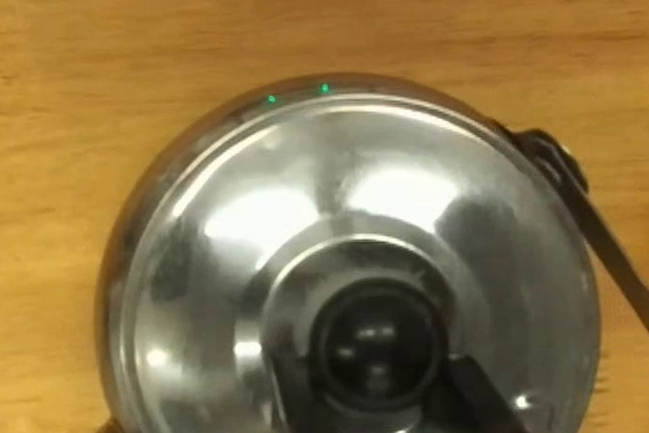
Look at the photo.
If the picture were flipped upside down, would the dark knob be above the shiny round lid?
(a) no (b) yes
b

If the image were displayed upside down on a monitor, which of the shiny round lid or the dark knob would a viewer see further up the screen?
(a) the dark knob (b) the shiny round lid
a

